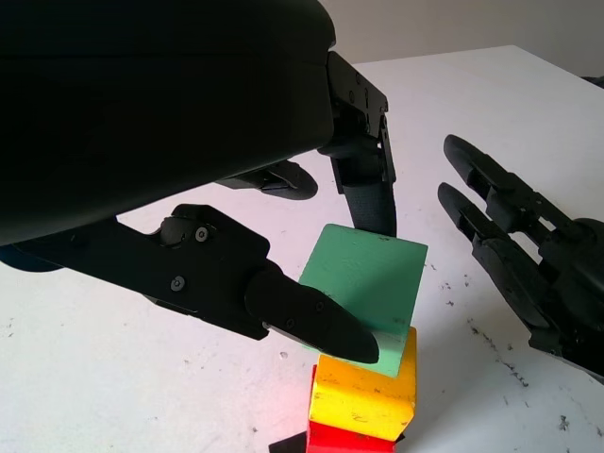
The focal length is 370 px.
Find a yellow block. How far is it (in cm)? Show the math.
Pixel: (360, 400)
Edges: (316, 373), (415, 385)
Apparent span = sqrt((415 - 316)^2 + (385 - 373)^2) = 100 px
True span ≈ 4.9 cm
Depth = focal length * true span / apparent span = 370 * 4.9 / 100 = 18.1 cm
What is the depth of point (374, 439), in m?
0.204
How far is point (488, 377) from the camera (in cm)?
29.1
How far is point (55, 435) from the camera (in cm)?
25.2
